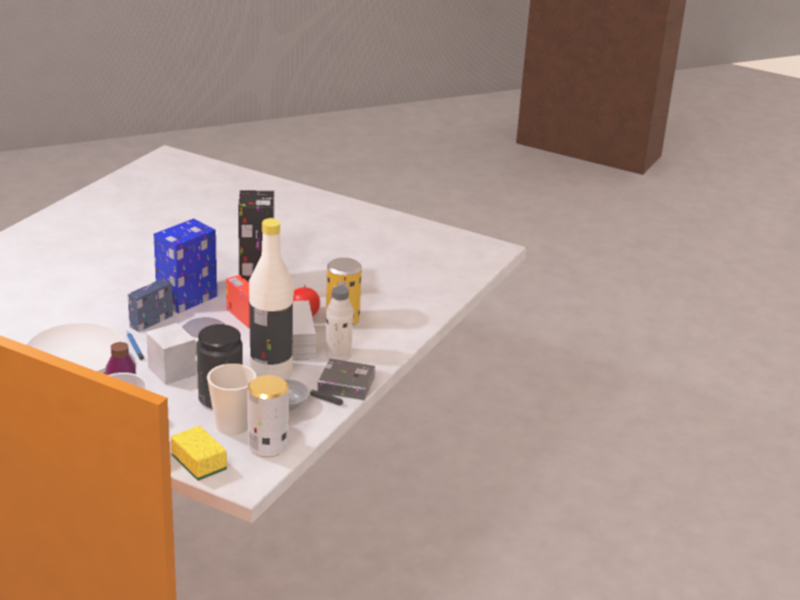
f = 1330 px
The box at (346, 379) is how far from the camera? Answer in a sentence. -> The box at (346, 379) lies at roughly 7.7 ft from the camera.
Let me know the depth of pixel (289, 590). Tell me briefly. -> Pixel (289, 590) lies at roughly 10.0 ft from the camera.
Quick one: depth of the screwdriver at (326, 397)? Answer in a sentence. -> The image puts the screwdriver at (326, 397) at a depth of 7.6 ft.
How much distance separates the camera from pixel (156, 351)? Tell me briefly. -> The camera's distance to pixel (156, 351) comes out to 7.7 ft.
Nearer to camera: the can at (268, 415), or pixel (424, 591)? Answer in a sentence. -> Looking at the can at (268, 415) and pixel (424, 591), the camera sits closer to the can at (268, 415).
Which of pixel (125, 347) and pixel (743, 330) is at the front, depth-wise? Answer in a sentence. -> In the depth comparison of pixel (125, 347) and pixel (743, 330), the closer one is pixel (125, 347).
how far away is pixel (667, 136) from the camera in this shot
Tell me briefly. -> From the lens, pixel (667, 136) is about 18.1 ft away.
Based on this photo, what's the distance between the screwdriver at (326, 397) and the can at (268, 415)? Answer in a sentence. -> A straight line from the screwdriver at (326, 397) to the can at (268, 415) would be 0.7 ft long.
